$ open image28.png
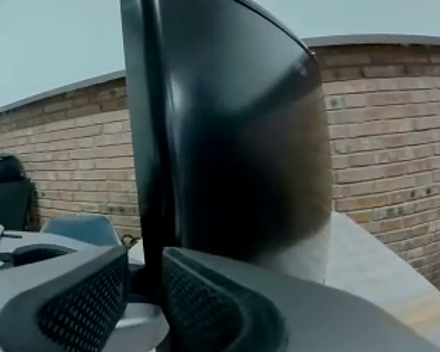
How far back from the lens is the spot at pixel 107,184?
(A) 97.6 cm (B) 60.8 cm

(A)

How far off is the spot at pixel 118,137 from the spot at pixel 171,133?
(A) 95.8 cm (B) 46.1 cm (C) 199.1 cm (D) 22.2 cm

(A)

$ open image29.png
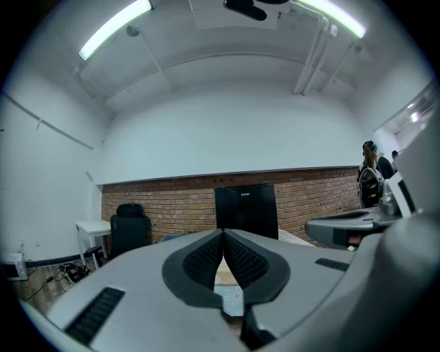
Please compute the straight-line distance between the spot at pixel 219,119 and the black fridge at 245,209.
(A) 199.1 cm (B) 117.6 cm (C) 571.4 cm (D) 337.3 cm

(B)

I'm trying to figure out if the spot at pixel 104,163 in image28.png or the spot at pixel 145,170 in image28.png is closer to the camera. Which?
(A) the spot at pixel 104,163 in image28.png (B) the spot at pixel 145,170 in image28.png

(B)

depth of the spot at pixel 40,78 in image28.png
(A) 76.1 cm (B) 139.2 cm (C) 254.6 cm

(A)

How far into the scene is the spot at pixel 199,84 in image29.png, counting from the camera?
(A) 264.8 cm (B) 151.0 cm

(B)

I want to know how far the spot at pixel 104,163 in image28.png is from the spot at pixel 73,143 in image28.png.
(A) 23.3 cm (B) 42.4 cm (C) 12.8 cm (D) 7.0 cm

(A)

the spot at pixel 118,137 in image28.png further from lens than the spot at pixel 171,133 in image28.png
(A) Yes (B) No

(A)

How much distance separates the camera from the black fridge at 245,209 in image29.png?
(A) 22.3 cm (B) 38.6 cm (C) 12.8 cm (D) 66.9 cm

(D)

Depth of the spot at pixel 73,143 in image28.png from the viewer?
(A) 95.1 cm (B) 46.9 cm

(A)

